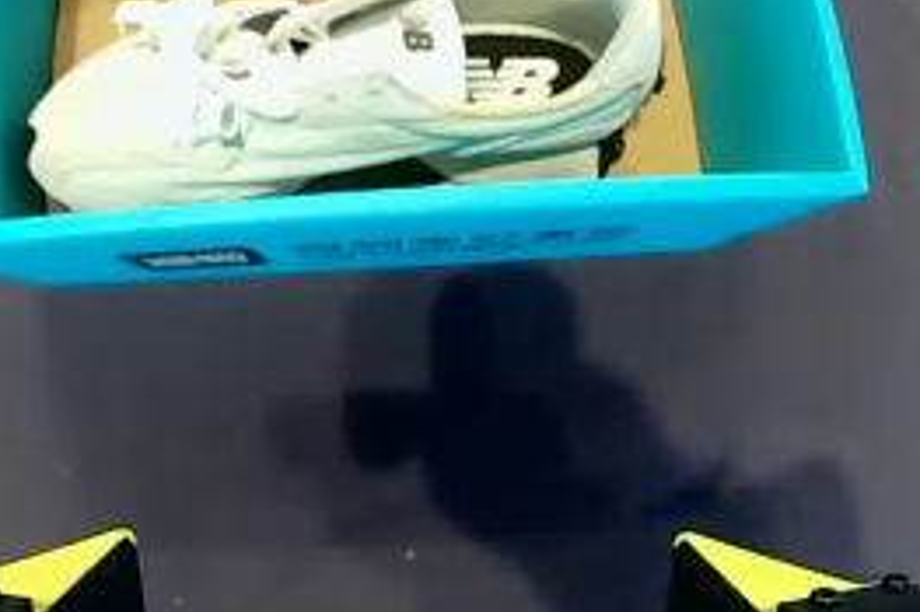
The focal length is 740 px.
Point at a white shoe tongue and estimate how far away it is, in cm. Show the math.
Pixel: (411, 47)
Endpoints: (309, 48), (463, 48)
Apparent size = 463 - 309 = 154 px
Physical size ≈ 6.0 cm
Distance = focal length * physical size / apparent size = 740 * 6.0 / 154 = 28.8 cm
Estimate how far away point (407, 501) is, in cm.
35.8
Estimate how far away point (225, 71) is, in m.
0.275
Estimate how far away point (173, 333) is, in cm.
36.1
